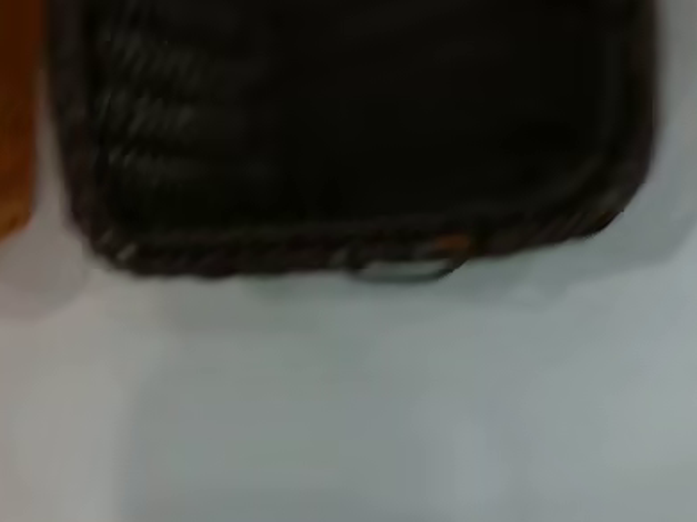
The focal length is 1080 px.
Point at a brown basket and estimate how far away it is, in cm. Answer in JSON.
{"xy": [252, 127], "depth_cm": 43.7}
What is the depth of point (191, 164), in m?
0.43
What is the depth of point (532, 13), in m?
0.41
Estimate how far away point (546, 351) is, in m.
0.42
